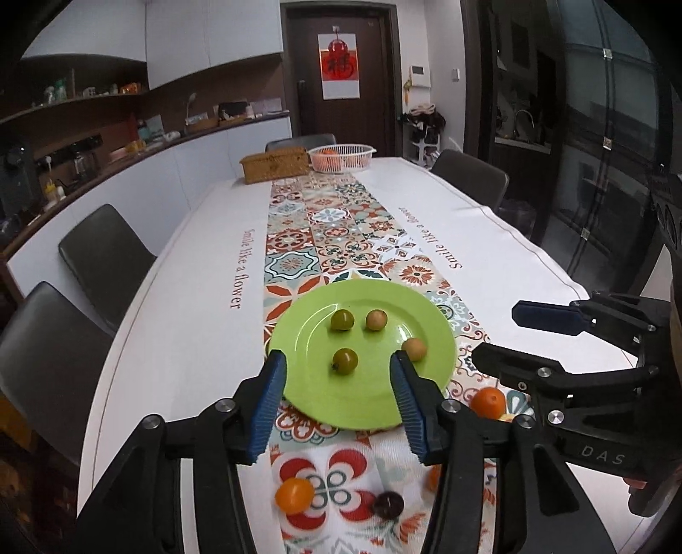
distance to the white basket @ <341, 158> minus distance to the patterned runner @ <337, 230>: 319mm
camera-to-woven box @ <275, 164> distance: 887mm
the dark round fruit @ <388, 505> depth estimate: 156mm
far object the bench @ <490, 239> vs the orange tomato @ <294, 494>: the bench
camera range to the spot at pixel <215, 453>: 58mm
the spot at pixel <200, 118> depth: 1539mm
3D distance between the orange tomato @ <294, 494> and the white basket @ <341, 158>: 956mm
